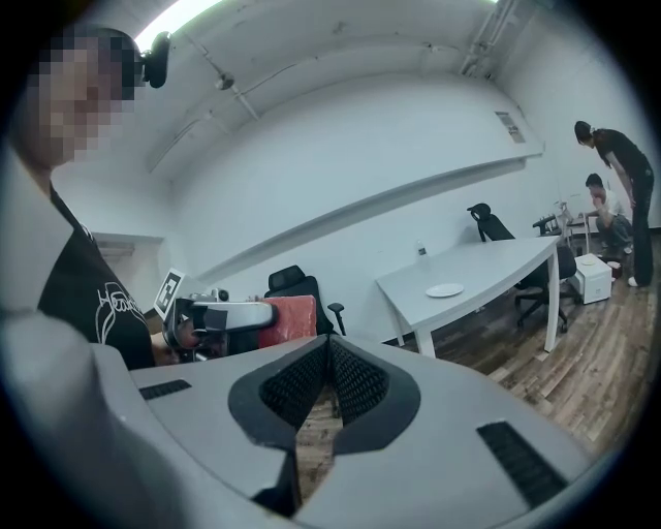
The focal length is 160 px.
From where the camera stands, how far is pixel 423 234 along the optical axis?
1.409 meters

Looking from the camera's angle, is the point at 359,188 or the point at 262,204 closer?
the point at 359,188

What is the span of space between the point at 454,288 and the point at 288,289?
1318 mm

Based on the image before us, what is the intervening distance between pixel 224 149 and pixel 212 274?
162.7 cm

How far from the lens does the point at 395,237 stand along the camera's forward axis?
1449 millimetres

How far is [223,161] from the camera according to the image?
4.998ft

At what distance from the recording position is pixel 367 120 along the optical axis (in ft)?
4.224

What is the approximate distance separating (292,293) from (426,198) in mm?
1638

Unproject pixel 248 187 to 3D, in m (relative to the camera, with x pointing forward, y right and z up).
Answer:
(1.486, -0.894, 0.808)

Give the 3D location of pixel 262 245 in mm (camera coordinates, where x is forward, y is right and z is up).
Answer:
(1537, -704, 173)

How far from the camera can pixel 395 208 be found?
4.707 ft

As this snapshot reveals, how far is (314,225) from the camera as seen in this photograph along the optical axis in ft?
5.056

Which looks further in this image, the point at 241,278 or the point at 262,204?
the point at 241,278

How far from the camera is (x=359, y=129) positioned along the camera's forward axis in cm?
130.4

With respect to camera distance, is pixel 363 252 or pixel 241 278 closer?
pixel 363 252

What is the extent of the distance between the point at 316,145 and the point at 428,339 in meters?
1.794

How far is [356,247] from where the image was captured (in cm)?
150.0

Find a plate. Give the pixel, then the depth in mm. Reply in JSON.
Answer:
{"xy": [444, 290], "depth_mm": 591}
